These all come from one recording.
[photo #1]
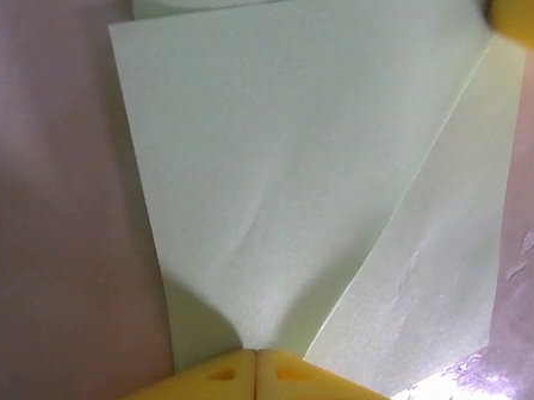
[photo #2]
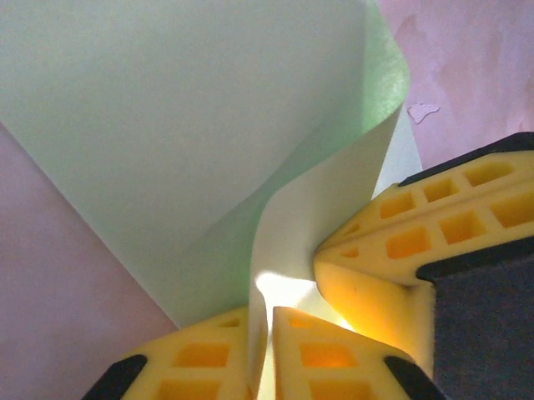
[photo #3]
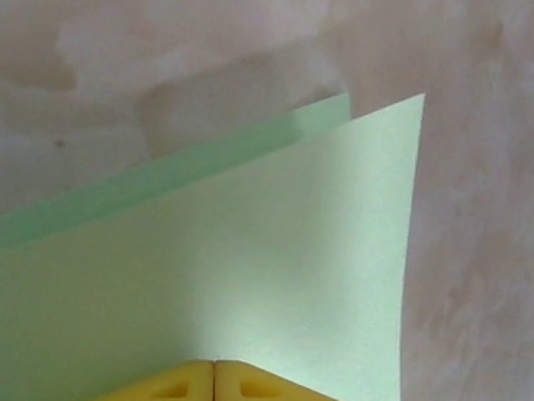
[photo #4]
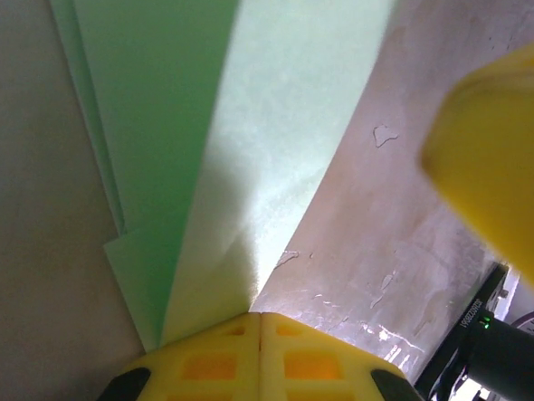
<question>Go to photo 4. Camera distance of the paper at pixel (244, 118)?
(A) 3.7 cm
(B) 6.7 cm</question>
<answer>B</answer>
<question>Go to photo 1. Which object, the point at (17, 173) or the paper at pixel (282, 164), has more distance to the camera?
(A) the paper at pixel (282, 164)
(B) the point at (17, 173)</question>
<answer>A</answer>
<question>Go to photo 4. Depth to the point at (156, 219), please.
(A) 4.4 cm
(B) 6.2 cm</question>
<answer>B</answer>
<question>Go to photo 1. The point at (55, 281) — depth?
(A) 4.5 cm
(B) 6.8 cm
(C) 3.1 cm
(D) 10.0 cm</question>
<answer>B</answer>
